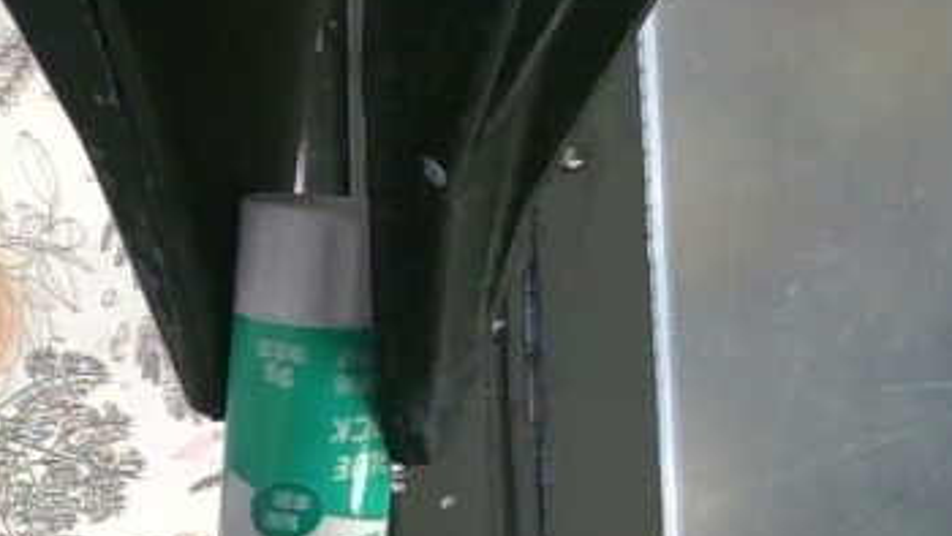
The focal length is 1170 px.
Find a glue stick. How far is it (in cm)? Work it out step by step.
Pixel: (303, 501)
Endpoints: (224, 510), (387, 519)
Apparent size = √((387 − 224)² + (519 − 510)²) = 163 px
Actual size ≈ 1.8 cm
Depth = focal length × actual size ÷ apparent size = 1170 × 1.8 ÷ 163 = 12.9 cm
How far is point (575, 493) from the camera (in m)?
0.405
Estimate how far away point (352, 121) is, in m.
0.382
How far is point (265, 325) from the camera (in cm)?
12.3
